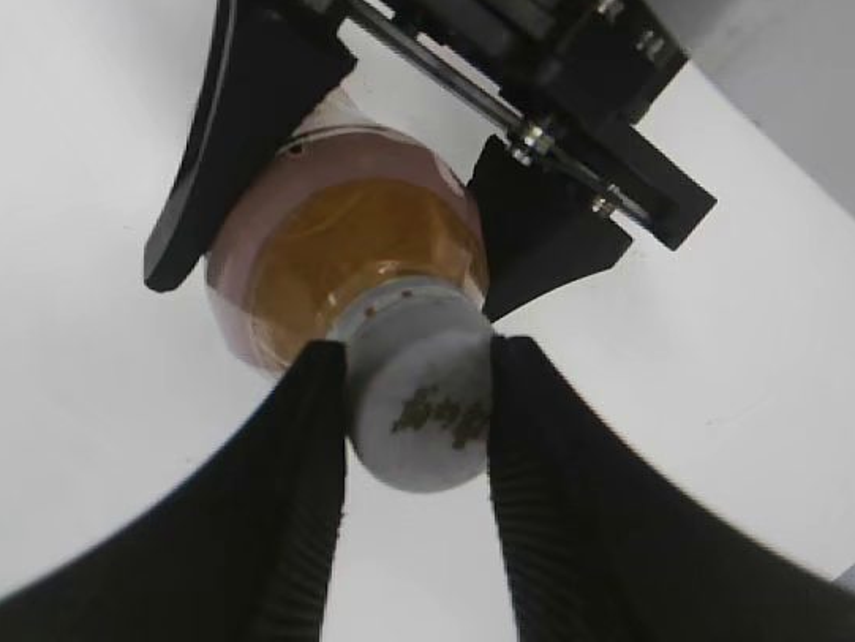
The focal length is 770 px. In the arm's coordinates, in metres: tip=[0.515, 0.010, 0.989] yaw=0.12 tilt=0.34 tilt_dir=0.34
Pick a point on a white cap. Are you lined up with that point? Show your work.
White cap: at (424, 410)
Spot straight below the gripper: (423, 395)
Gap right in the image ≈ -0.001 m
Gap up in the image ≈ -0.001 m
Image right, in the arm's axes = (cos(yaw), sin(yaw)) = (cos(0.12), sin(0.12)) = (0.993, 0.120)
Image up, in the arm's axes = (-sin(yaw), cos(yaw)) = (-0.120, 0.993)
Move = gap right × image right + gap up × image up = -0.001 × (0.993, 0.120) + (-0.001) × (-0.120, 0.993) = (-0.001, -0.001) m
Target = tip + move = (0.515, 0.010) + (-0.001, -0.001) = (0.514, 0.009) m
Distance to move = √((-0.001)² + (-0.001)²) = 0.001 m
Lined up (within 0.02 m)? 0.001 < 0.02, so yes
